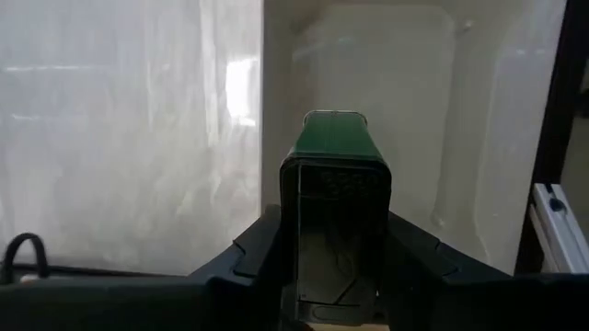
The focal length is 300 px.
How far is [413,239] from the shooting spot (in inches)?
2.97

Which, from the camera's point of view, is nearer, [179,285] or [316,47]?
[179,285]

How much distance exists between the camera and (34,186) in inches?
11.04

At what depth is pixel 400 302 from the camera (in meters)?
0.074

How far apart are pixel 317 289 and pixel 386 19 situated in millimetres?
211

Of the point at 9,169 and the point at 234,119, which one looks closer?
the point at 234,119

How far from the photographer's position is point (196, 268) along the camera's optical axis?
0.927 feet

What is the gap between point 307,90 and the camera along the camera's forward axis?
240 mm

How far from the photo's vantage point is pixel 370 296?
88mm

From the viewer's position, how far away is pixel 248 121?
250 millimetres

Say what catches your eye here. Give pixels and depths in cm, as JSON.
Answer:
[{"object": "green-lidded spice jar", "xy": [336, 207], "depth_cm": 8.1}]

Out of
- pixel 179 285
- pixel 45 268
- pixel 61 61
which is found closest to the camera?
pixel 179 285

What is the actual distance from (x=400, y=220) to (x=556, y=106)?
0.752ft

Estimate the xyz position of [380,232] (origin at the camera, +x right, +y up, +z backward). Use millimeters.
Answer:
(23, -18, -82)

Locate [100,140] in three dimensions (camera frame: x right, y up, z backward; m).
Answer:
(-0.176, 0.025, -0.265)

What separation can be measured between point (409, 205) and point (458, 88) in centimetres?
10.1

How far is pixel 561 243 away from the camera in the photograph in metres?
0.214

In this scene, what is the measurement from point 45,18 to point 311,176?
0.300 m
